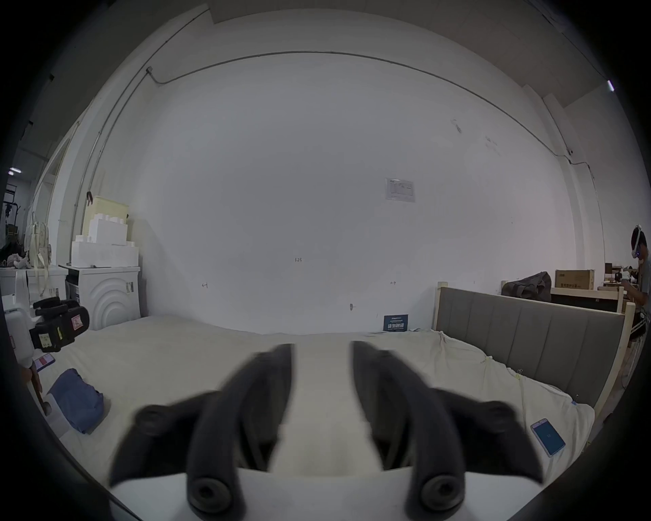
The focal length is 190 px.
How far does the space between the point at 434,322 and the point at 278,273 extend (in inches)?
42.25

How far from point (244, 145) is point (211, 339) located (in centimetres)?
129.7

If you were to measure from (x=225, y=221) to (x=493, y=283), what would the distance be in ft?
7.097

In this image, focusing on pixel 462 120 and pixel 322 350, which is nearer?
pixel 322 350

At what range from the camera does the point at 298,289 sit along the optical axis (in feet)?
3.802

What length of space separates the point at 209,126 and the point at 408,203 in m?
1.698

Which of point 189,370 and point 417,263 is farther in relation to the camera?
point 417,263

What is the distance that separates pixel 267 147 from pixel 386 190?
88.4cm

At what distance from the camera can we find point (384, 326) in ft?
3.874

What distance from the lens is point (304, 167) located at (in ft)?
3.877

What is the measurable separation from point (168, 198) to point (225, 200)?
0.569 m

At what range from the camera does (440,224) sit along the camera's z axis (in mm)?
1223

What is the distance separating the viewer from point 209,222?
3.747 ft

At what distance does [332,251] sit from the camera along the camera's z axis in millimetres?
1178

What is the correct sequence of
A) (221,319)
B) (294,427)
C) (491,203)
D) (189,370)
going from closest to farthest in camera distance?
(294,427)
(189,370)
(221,319)
(491,203)

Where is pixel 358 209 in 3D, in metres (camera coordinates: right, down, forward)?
(0.212, -0.332, 1.194)

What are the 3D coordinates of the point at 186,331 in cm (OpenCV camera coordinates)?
(-80.8, 41.1, 88.0)

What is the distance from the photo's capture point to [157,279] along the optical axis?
3.632ft

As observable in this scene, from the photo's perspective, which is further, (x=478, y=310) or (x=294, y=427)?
(x=478, y=310)

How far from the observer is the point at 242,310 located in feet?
3.726

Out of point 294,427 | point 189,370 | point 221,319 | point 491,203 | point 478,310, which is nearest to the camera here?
point 294,427

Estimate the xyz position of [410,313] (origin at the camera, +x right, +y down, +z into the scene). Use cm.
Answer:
(56.9, 35.5, 119.3)

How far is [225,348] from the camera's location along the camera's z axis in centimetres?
78.6
